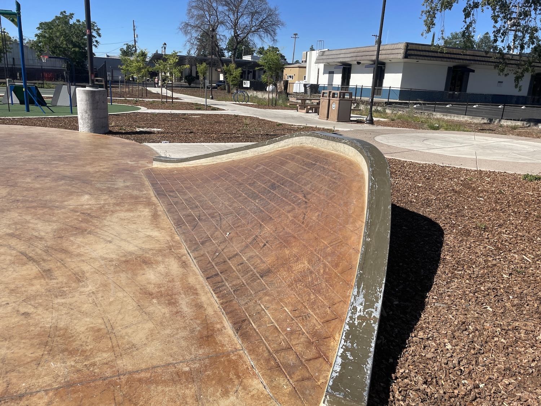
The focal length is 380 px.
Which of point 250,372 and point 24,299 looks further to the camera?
point 24,299

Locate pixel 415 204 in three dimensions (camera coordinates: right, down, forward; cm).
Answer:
(222, 2, 586)

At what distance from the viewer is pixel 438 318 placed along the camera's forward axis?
123 inches

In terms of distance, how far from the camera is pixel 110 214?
17.2ft

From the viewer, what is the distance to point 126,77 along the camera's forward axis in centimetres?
3388

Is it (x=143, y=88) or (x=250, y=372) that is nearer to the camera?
(x=250, y=372)

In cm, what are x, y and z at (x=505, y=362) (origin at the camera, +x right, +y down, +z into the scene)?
(162, 109, 263)

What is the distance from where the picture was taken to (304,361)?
261cm

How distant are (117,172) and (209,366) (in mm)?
5730

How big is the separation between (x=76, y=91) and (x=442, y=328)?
38.1 ft

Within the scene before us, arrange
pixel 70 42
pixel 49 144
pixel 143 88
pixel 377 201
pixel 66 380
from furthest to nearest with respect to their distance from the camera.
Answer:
pixel 70 42 > pixel 143 88 > pixel 49 144 > pixel 377 201 > pixel 66 380

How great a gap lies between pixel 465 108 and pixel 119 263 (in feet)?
111

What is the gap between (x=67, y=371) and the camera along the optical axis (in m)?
2.48

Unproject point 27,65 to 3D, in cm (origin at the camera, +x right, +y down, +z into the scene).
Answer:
(-3842, -2171, 6069)

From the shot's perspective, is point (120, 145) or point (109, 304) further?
point (120, 145)

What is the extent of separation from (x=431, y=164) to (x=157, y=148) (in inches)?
272

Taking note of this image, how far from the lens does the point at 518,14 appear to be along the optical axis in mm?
16312

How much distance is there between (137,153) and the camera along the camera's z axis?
9.36 m

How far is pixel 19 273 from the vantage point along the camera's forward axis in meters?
3.61

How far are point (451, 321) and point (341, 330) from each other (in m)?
0.98

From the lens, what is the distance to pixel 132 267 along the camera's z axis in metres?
3.87

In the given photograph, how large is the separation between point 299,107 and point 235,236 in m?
22.1

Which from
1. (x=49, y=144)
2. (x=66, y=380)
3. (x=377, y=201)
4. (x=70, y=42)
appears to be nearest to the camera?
(x=66, y=380)
